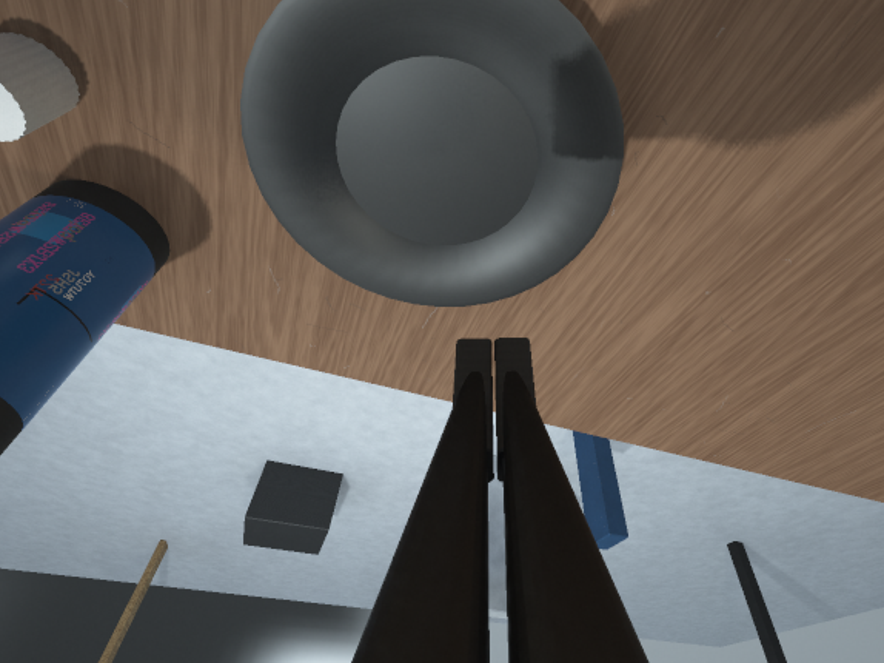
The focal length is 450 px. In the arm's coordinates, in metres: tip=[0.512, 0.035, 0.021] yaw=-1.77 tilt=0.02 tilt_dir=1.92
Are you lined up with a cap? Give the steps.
Cap: pixel (28, 87)
Going straight down, the gripper lands at: (494, 167)
Gap right in the image ≈ -0.176 m
Gap up in the image ≈ 0.044 m
Image right, in the arm's axes = (cos(yaw), sin(yaw)) = (cos(-1.77), sin(-1.77)) = (-0.198, -0.980)
Image up, in the arm's axes = (-sin(yaw), cos(yaw)) = (0.980, -0.198)
Move = gap right × image right + gap up × image up = -0.176 × (-0.198, -0.980) + 0.044 × (0.980, -0.198) = (0.078, 0.164) m
New position = tip + move = (0.512, 0.035) + (0.078, 0.164) = (0.590, 0.199) m
Length of the move = √(0.078² + 0.164²) = 0.182 m
Lined up (within 0.02 m)? 0.182 ≥ 0.02, so no
